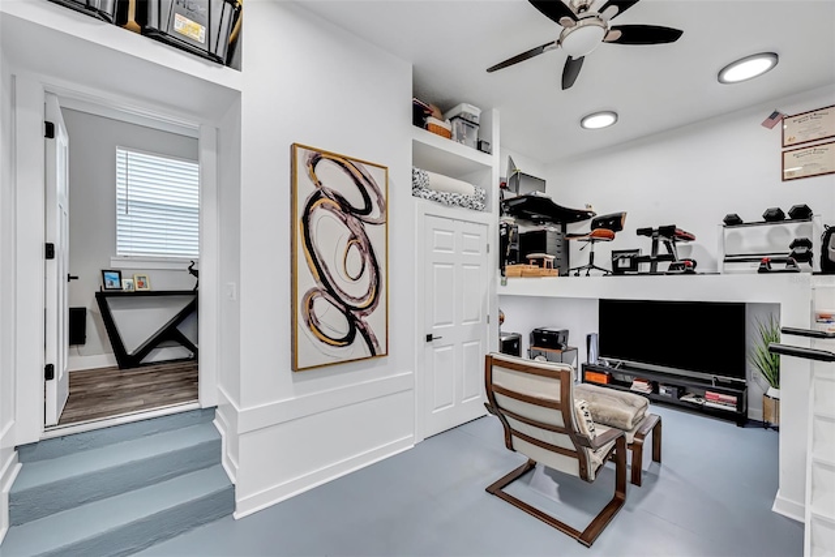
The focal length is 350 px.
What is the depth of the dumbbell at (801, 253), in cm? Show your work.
Endpoints: (801, 237), (801, 263)
True size ≈ 21.4 cm
Size in pixels = 263 - 237 = 26 px
Distance from the camera = focal length · true size / size in pixels = 350 · 21.4 / 26 = 288.1 cm
